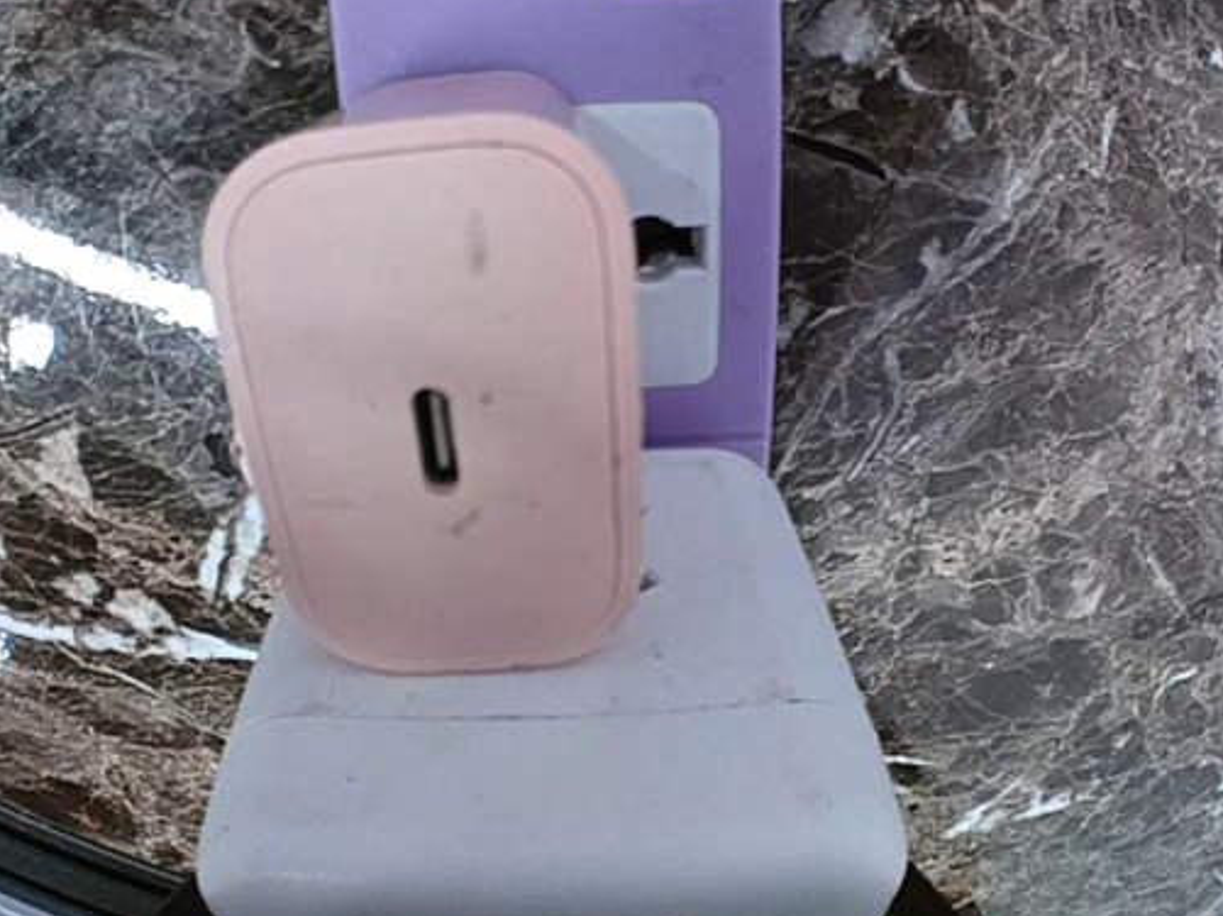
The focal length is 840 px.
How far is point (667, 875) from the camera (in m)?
0.053
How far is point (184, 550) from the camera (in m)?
0.144
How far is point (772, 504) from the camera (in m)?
0.092
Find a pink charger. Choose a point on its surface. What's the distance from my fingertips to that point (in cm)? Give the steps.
Where the fingertips would meet: pixel (561, 829), depth ≈ 9.4 cm
Pink charger: pixel (421, 262), depth ≈ 5.1 cm
Forward = object depth - fingertip depth = 5.1 - 9.4 = -4.3 cm
Right of the fingertips ≈ -0.9 cm
Down from the fingertips ≈ -6.1 cm
Total distance = √(forward² + right² + down²) = √((-4.3)² + (-0.9)² + (-6.1)²) = 7.5 cm
